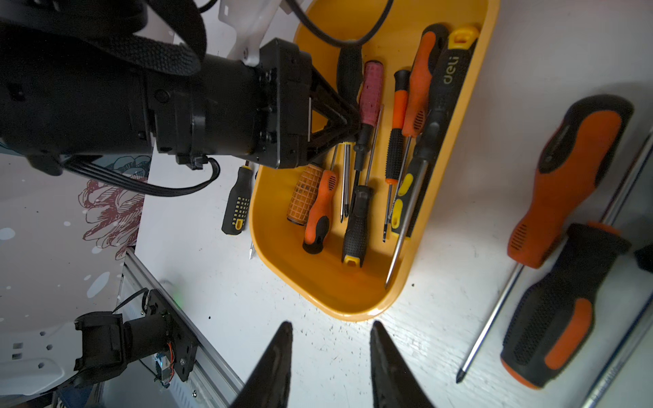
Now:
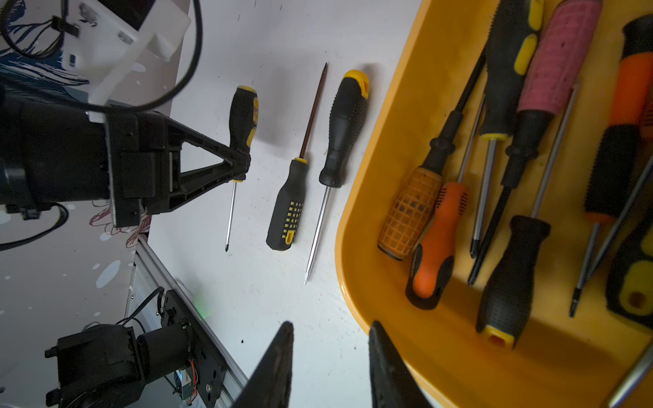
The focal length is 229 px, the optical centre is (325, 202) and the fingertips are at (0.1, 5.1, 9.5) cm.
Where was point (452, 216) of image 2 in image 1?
[325, 191]
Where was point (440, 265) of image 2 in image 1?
[317, 221]
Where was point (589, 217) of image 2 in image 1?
[387, 181]
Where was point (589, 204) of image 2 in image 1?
[387, 174]
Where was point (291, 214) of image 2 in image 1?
[239, 206]
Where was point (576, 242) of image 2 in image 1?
[384, 197]
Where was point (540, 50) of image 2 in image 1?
[365, 90]
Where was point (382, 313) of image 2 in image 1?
[283, 257]
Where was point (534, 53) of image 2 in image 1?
[361, 92]
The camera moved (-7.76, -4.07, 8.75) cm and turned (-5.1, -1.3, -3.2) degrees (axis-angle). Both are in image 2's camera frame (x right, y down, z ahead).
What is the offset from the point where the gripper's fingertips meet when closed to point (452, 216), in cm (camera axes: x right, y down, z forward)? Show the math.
Match in image 1: (325, 191)
Lens distortion: small
With the camera's turn undone = (325, 191) rotated by (5.1, 1.3, 3.2) degrees = (331, 171)
Parallax in x = 331 - 452 = -121 px
Pixels from centre = 331 - 325 = 6 px
Depth = (focal length * move right - pixels from centre * move ahead) / parallax = (229 * (-7.76) - 6 * 8.75) / (-121) = (-1777.04 - 52.5) / (-121) = -1829.54 / (-121) = 15.1 cm
Right of the camera = (x - centre x) * depth / focal length = (452 - 325) * 15.1 / 229 = 8.4 cm
Down from the camera = (y - centre y) * depth / focal length = (216 - 202) * 15.1 / 229 = 0.9 cm
Offset = (right, down, depth) - fingertips = (8.4, 0.9, 15.1) - (0.1, 5.1, 9.5) = (8.3, -4.2, 5.6) cm
Would the fingertips close on that exact spot? no
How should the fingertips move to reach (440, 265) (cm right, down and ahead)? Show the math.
Match in image 1: (317, 221)
Lens distortion: small
With the camera's turn undone = (317, 221) rotated by (5.1, 1.3, 3.2) degrees = (322, 200)
Parallax in x = 322 - 440 = -118 px
Pixels from centre = 322 - 325 = -3 px
Depth = (focal length * move right - pixels from centre * move ahead) / parallax = (229 * (-7.76) - (-3) * 8.75) / (-118) = (-1777.04 - (-26.25)) / (-118) = -1750.79 / (-118) = 14.8 cm
Right of the camera ~ 7.4 cm
Down from the camera ~ 3.8 cm
Offset = (right, down, depth) - fingertips = (7.4, 3.8, 14.8) - (0.1, 5.1, 9.5) = (7.3, -1.3, 5.3) cm
Would the fingertips close on that exact spot? no
